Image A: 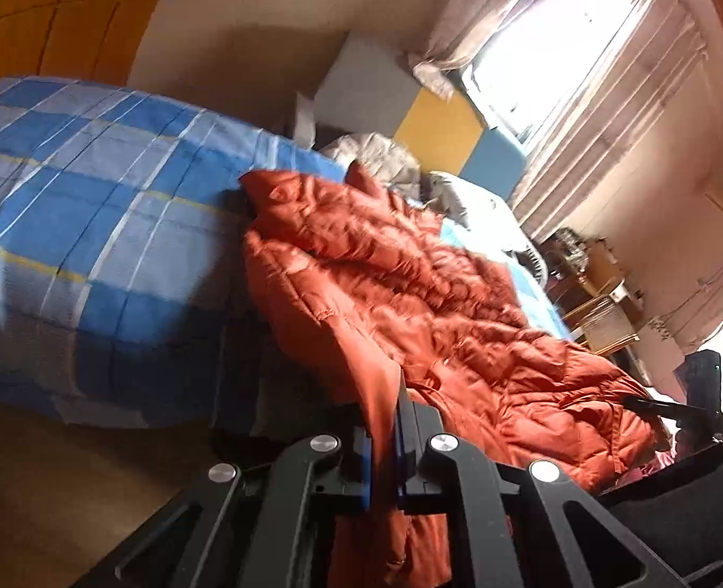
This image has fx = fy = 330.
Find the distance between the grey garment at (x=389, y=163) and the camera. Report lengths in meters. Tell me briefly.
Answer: Around 1.098 m.
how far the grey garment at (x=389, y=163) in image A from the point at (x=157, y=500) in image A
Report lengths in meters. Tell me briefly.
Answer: About 1.146 m apart.
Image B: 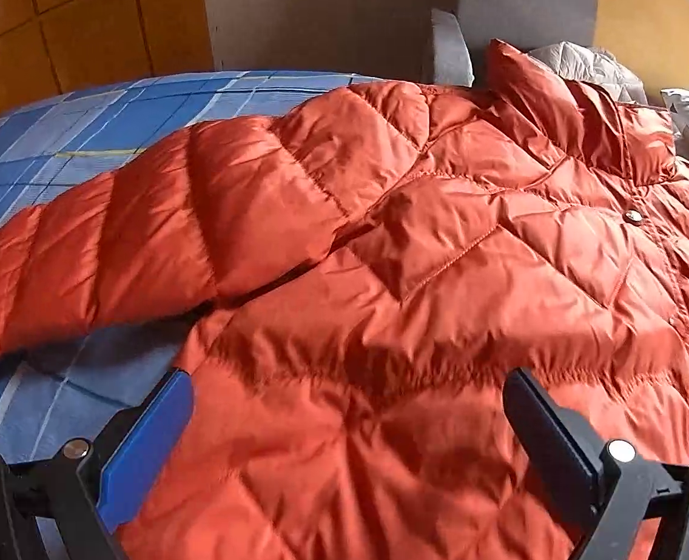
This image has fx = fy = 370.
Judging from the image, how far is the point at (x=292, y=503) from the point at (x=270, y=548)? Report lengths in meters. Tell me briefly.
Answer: That's roughly 0.018 m.
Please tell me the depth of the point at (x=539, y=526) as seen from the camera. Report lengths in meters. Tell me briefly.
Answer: Somewhere near 0.092 m.
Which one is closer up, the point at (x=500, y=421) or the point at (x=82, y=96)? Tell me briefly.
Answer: It looks like the point at (x=500, y=421) is nearer.
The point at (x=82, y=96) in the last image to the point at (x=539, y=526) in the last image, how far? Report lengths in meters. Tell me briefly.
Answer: About 0.679 m, straight-line.
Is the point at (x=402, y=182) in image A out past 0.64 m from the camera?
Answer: yes
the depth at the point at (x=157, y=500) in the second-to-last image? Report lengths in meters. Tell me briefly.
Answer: About 0.146 m from the camera.
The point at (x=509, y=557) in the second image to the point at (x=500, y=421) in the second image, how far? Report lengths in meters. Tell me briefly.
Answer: Close to 0.050 m.
